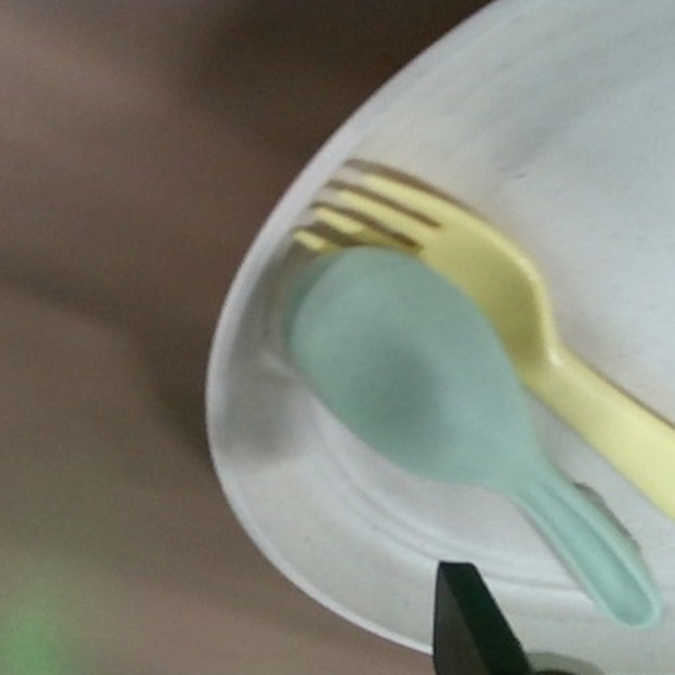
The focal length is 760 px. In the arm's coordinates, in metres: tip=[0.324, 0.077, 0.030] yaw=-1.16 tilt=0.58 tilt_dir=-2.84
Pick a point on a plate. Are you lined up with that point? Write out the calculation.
Plate: at (656, 112)
Spot straight below the gripper: (228, 460)
Gap right in the picture: about 0.077 m
Gap up in the picture: about 0.097 m
Picture right, in the arm's axes = (cos(yaw), sin(yaw)) = (cos(-1.16), sin(-1.16)) = (0.399, -0.917)
Picture up, in the arm's axes = (-sin(yaw), cos(yaw)) = (0.917, 0.399)
Move = gap right * picture right + gap up * picture up = 0.077 * (0.399, -0.917) + 0.097 * (0.917, 0.399) = (0.120, -0.032) m
New position = tip + move = (0.324, 0.077) + (0.120, -0.032) = (0.444, 0.045) m
Distance to move = sqrt(0.120^2 + (-0.032)^2) = 0.124 m
Lined up (within 0.02 m)? 0.124 >= 0.02, so no
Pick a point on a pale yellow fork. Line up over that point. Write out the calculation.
Pale yellow fork: at (377, 205)
Spot straight below the gripper: (228, 460)
Gap right in the picture: about 0.031 m
Gap up in the picture: about 0.082 m
Picture right, in the arm's axes = (cos(yaw), sin(yaw)) = (cos(-1.16), sin(-1.16)) = (0.399, -0.917)
Picture up, in the arm's axes = (-sin(yaw), cos(yaw)) = (0.917, 0.399)
Move = gap right * picture right + gap up * picture up = 0.031 * (0.399, -0.917) + 0.082 * (0.917, 0.399) = (0.088, 0.004) m
New position = tip + move = (0.324, 0.077) + (0.088, 0.004) = (0.412, 0.081) m
Distance to move = sqrt(0.088^2 + 0.004^2) = 0.088 m
Already lined up (within 0.02 m)? 0.088 >= 0.02, so no
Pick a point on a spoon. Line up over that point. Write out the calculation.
Spoon: at (391, 346)
Spot straight below the gripper: (228, 460)
Gap right in the picture: about 0.035 m
Gap up in the picture: about 0.058 m
Picture right, in the arm's axes = (cos(yaw), sin(yaw)) = (cos(-1.16), sin(-1.16)) = (0.399, -0.917)
Picture up, in the arm's axes = (-sin(yaw), cos(yaw)) = (0.917, 0.399)
Move = gap right * picture right + gap up * picture up = 0.035 * (0.399, -0.917) + 0.058 * (0.917, 0.399) = (0.067, -0.009) m
New position = tip + move = (0.324, 0.077) + (0.067, -0.009) = (0.391, 0.068) m
Distance to move = sqrt(0.067^2 + (-0.009)^2) = 0.068 m
Already lined up (within 0.02 m)? 0.068 >= 0.02, so no
